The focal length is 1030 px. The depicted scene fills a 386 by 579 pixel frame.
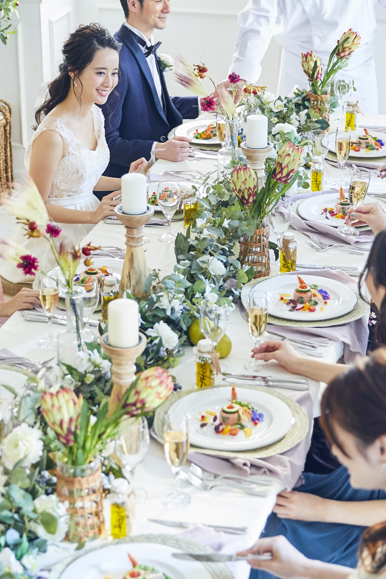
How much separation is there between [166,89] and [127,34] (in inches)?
13.6

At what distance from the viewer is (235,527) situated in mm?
1744

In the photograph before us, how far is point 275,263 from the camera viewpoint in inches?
110

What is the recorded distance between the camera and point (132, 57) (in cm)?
384

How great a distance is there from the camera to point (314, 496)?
6.68ft

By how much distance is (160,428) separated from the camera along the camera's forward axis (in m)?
1.98

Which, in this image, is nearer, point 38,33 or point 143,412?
point 143,412

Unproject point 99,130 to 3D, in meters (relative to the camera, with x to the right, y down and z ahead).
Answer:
(-0.32, -0.54, 3.50)

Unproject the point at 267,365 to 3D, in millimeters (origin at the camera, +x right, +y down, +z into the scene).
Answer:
(164, 167, 2266)

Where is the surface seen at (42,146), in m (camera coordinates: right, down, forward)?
(-0.48, -0.46, 3.28)

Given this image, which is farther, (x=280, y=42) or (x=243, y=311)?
(x=280, y=42)

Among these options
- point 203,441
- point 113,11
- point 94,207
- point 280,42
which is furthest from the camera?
point 113,11

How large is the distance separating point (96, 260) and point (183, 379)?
665 mm

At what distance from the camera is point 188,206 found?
115 inches

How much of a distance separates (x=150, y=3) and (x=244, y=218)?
151 cm

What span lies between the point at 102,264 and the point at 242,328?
478mm

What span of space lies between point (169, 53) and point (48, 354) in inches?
150

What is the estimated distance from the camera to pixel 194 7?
5709 millimetres

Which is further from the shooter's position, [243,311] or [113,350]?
[243,311]

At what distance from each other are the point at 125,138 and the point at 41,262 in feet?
3.78

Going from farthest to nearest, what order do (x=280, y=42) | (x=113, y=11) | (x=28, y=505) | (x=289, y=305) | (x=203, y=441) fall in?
(x=113, y=11) > (x=280, y=42) > (x=289, y=305) > (x=203, y=441) > (x=28, y=505)

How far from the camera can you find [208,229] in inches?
104

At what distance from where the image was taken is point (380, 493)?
2172 mm
